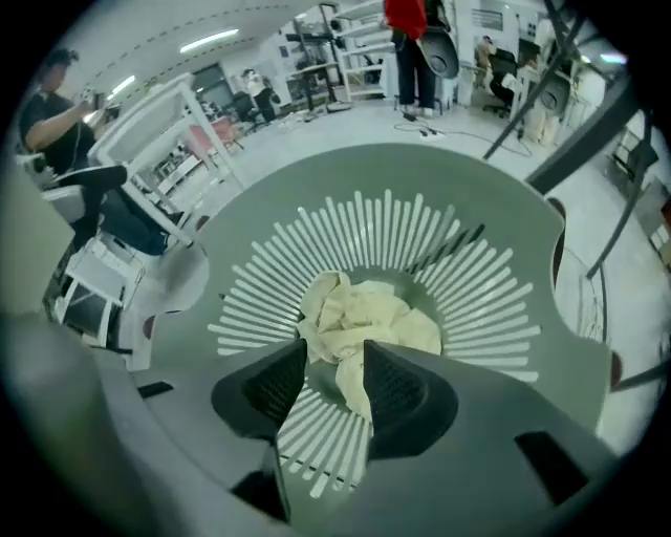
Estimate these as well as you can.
[request] camera to the surface at (379, 248) distance pls
Give it in cm. Leave out the unit.
[reply] 29.8
[request] Compute the norm of the vector from the surface at (348, 186) to the cloth @ (368, 314). Give it in cm. Leave out the unit.
[reply] 23.2
[request] What distance separates the surface at (257, 131) from the camera (cm)? Leave out the unit.
[reply] 272.7
[request] When you look at this picture and think about how far things are from the camera, which would you say is nearer, the cloth @ (368, 314) or the surface at (343, 128)?
[reply] cloth @ (368, 314)
